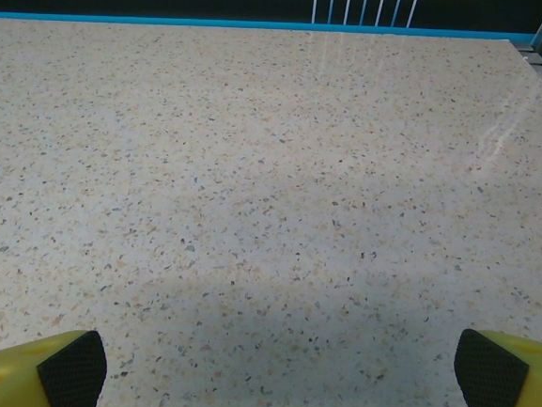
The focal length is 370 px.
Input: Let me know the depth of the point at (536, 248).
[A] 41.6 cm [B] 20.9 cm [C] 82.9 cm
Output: B
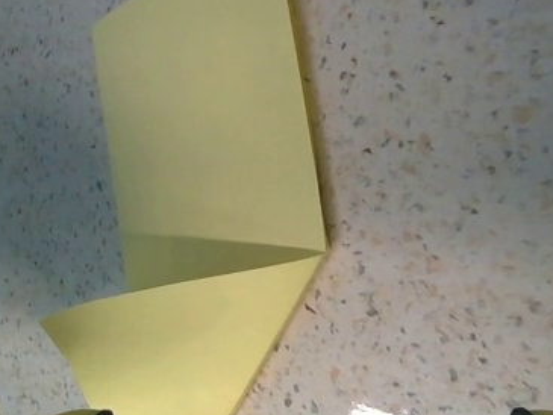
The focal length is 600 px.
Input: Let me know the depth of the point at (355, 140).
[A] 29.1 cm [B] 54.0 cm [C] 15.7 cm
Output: C
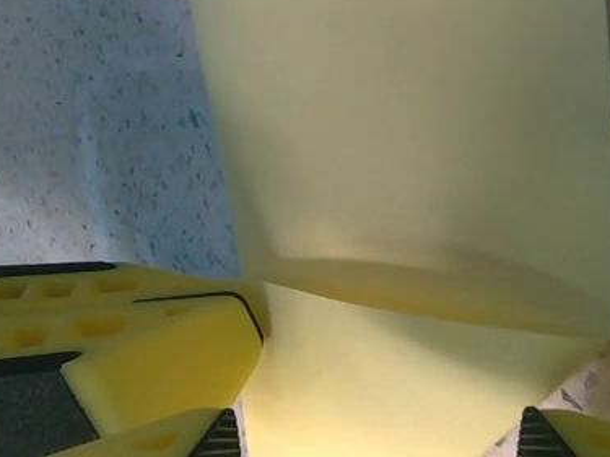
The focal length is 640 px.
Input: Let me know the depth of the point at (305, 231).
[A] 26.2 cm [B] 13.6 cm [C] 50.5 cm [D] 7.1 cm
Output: B
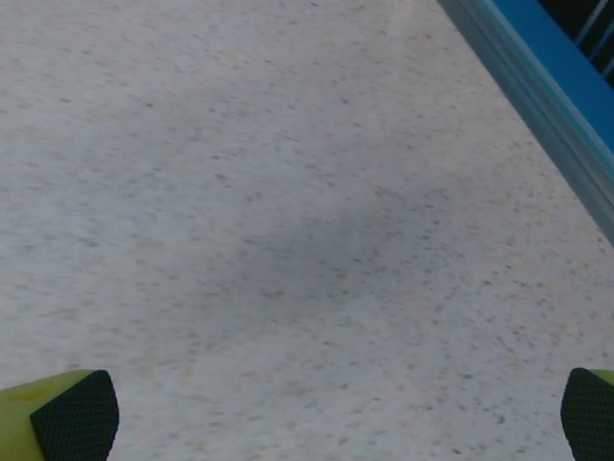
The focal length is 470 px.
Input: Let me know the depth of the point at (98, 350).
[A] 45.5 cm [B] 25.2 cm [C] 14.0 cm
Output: B
